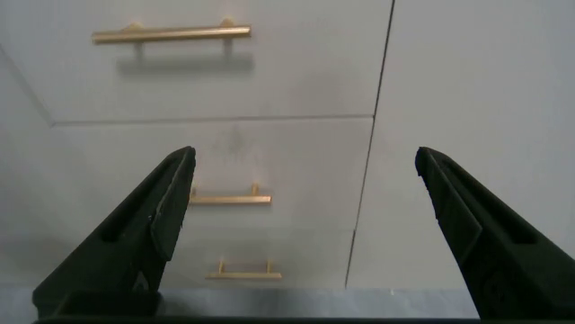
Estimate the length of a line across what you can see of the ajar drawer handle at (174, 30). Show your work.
Physical span ≈ 15.4 cm
Edges: (91, 35), (250, 27)
Span in pixels = √((250 - 91)² + (35 - 27)²) = 159 px
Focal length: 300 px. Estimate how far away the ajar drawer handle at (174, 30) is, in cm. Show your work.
Depth = focal length · physical span / span in pixels = 300 · 15.4 / 159 = 29.1 cm
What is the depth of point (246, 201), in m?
0.465
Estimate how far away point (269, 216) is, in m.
0.524
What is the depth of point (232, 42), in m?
0.312
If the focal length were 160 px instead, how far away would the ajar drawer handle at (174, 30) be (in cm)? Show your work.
Depth = focal length · physical span / span in pixels = 160 · 15.4 / 159 = 15.5 cm
